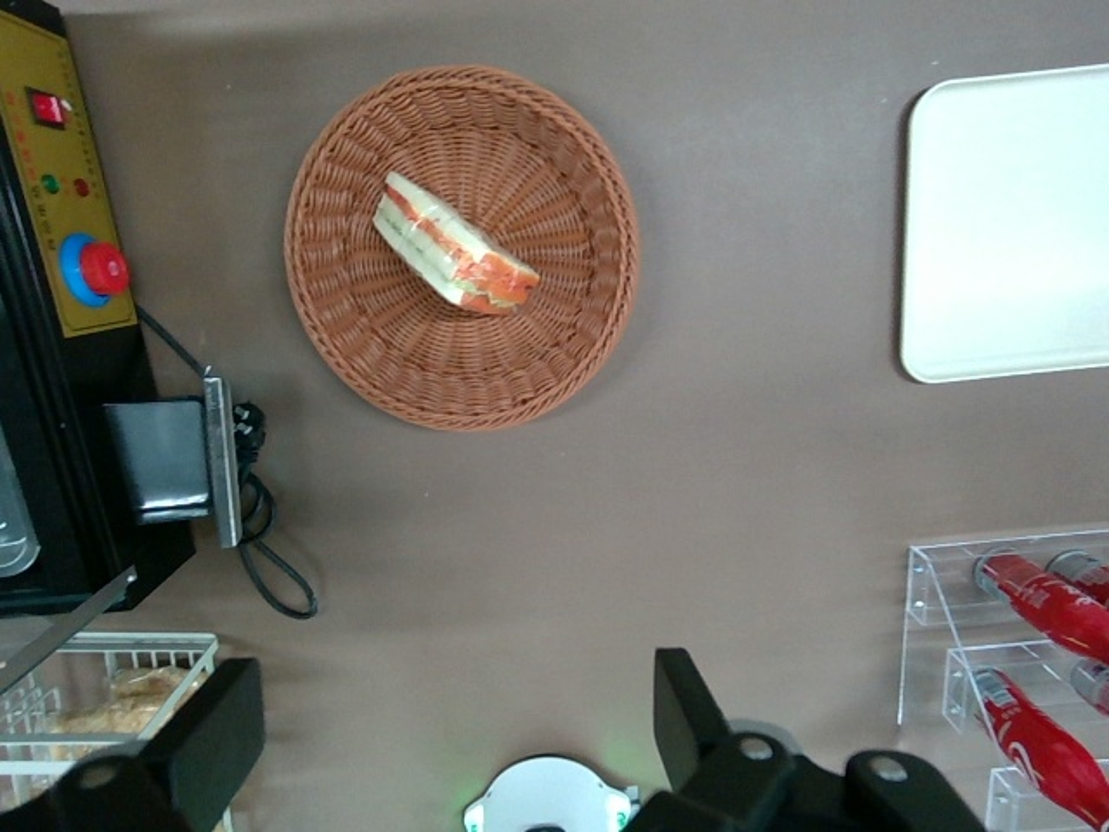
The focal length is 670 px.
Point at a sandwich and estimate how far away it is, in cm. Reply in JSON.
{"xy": [456, 245], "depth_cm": 49.0}
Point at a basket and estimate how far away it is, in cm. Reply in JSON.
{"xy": [555, 331], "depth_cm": 60.7}
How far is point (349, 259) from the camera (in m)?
0.588
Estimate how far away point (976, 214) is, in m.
0.600
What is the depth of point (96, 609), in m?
0.499
